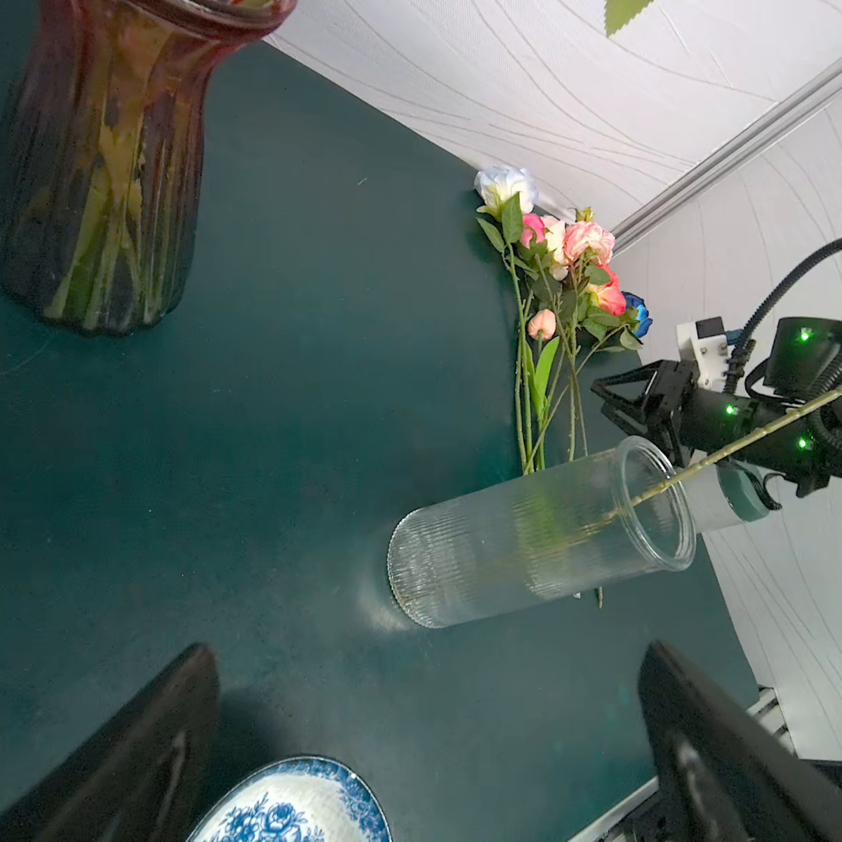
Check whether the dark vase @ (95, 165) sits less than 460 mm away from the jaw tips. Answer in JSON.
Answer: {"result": true}
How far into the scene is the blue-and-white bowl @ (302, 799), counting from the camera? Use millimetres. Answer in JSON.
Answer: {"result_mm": 249}
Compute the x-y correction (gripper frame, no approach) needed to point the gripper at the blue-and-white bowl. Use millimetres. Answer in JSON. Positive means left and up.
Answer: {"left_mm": 67, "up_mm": -198}
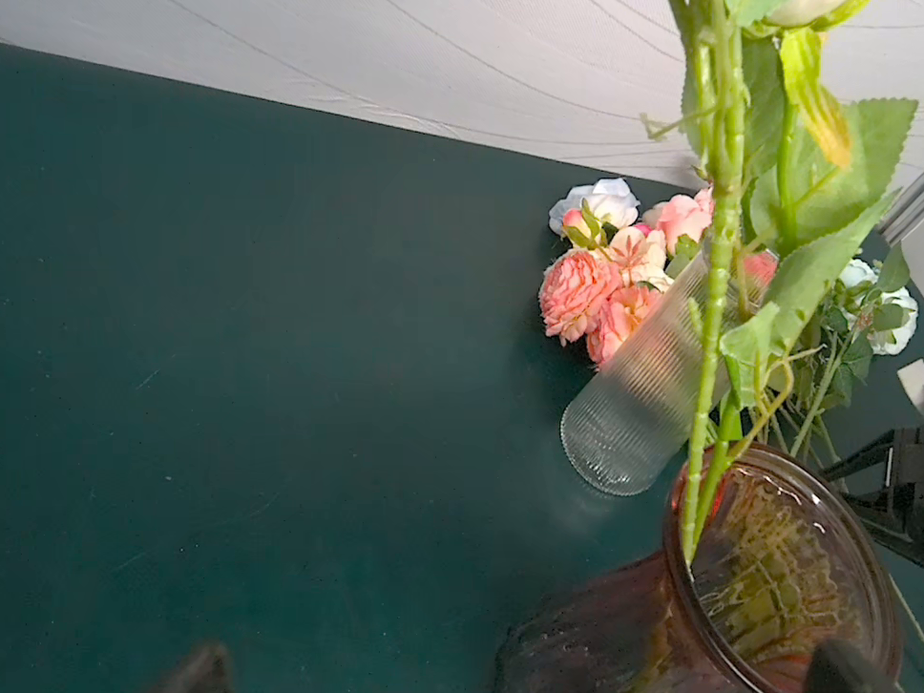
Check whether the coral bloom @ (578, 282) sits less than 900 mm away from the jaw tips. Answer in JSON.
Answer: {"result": true}
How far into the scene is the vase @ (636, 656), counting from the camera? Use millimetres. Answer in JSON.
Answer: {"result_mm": 271}
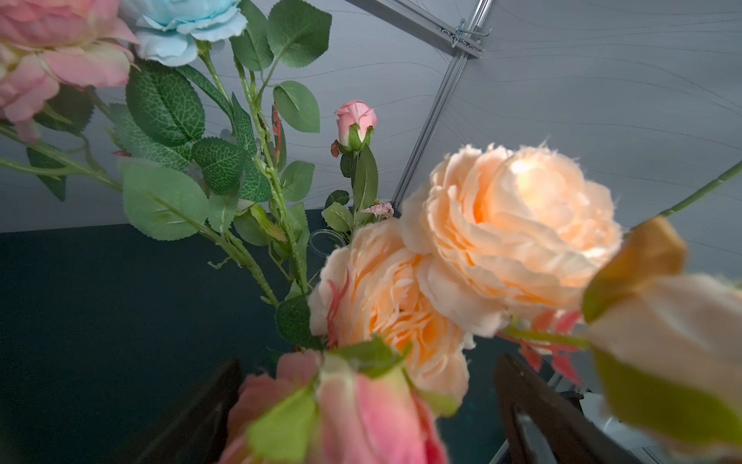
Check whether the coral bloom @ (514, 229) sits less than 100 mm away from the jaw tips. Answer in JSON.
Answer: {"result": true}
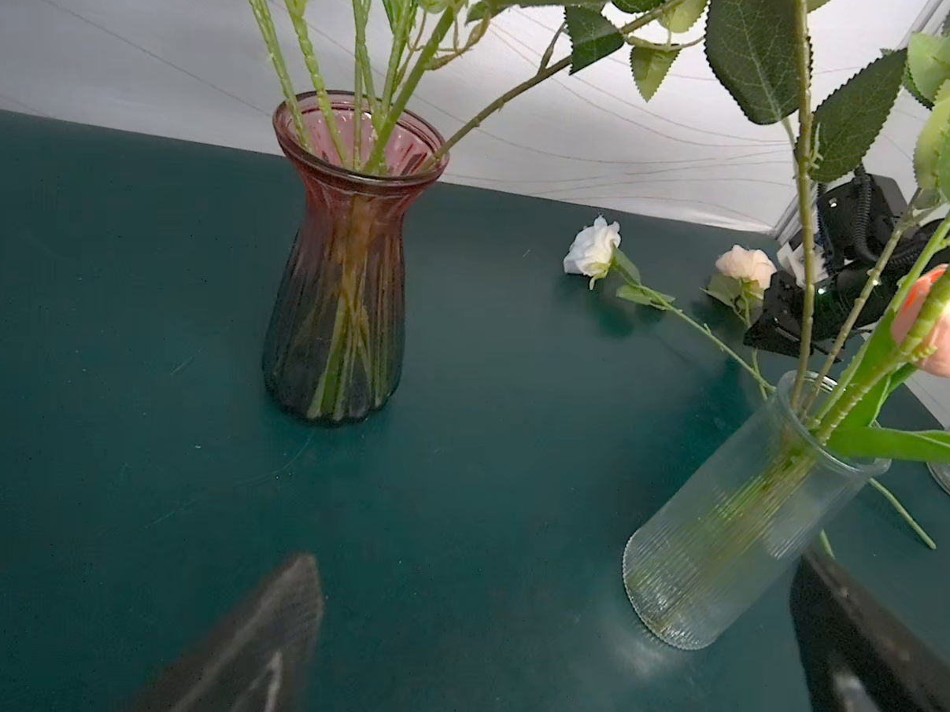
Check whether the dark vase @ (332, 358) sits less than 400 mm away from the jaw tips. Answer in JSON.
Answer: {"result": true}
